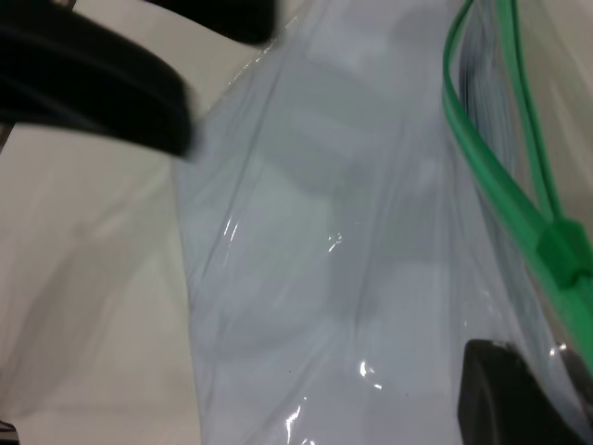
The surface at (447,369) has a depth from the camera of 0.189 meters.
In camera coordinates, the surface at (507,430) has a depth of 0.090 meters.
The distance between the lens and the surface at (195,53) is 0.382 meters.
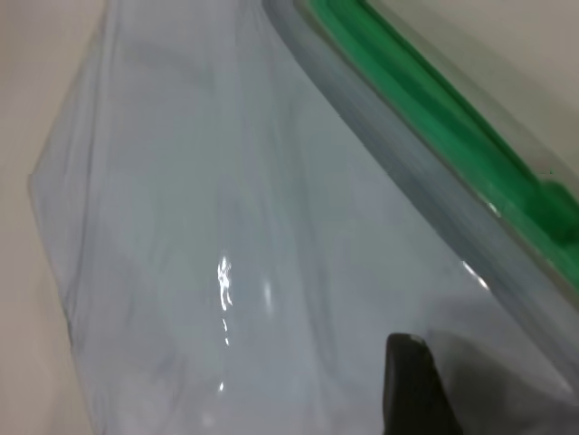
The surface at (516,109) has a depth from the camera of 0.143 meters.
In camera coordinates, the surface at (421,54) has a depth of 0.164 meters.
The distance between the lens and the surface at (354,227) is 0.178 meters.
